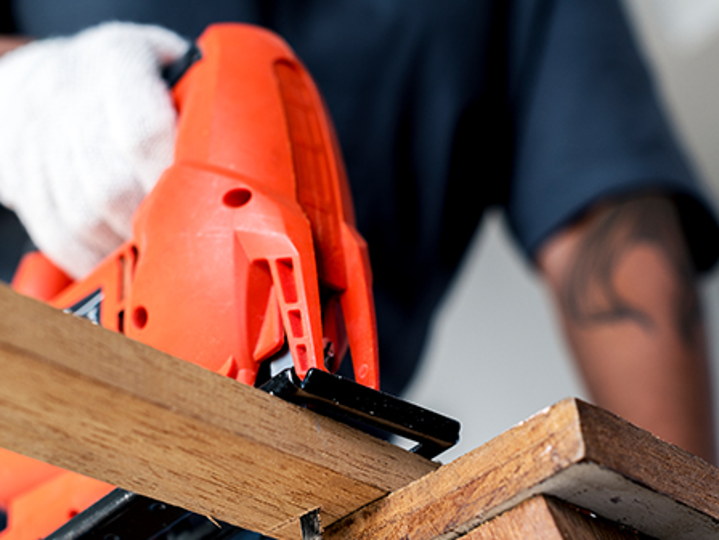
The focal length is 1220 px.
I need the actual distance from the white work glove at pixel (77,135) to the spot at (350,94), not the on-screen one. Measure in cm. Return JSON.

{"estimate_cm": 23.7}

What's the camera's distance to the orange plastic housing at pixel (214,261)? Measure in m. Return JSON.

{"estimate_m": 0.407}

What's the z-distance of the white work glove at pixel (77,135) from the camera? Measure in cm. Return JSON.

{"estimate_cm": 48.5}

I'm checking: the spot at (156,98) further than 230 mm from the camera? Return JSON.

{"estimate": true}

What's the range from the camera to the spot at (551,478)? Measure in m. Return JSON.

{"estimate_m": 0.339}

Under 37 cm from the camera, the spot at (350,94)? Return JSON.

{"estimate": false}

